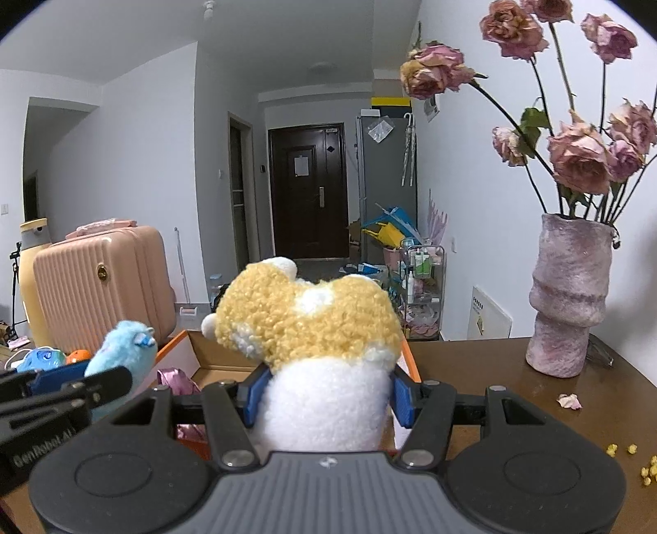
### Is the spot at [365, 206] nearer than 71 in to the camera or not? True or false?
False

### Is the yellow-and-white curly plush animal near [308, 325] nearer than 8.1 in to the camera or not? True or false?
True

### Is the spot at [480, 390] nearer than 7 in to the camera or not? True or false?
False

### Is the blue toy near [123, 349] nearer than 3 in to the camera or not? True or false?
False

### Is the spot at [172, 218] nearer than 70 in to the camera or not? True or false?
False

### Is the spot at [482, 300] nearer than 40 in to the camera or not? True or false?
False

